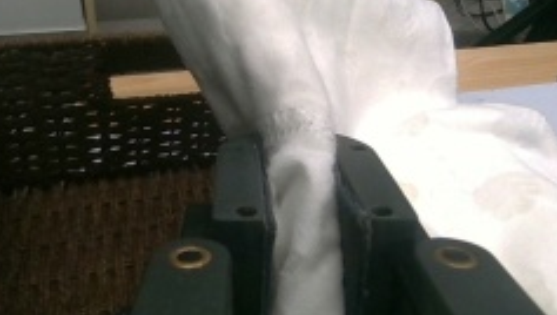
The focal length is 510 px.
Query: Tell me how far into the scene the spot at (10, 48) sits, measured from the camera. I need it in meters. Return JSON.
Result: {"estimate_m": 0.277}
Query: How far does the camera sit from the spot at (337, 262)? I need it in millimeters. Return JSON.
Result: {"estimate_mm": 91}
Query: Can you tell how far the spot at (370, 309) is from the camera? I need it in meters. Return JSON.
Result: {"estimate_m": 0.082}
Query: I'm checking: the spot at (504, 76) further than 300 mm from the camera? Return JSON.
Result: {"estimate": true}
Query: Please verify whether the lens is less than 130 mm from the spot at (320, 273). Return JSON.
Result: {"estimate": true}
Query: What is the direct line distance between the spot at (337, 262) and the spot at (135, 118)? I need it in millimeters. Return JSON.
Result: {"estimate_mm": 277}
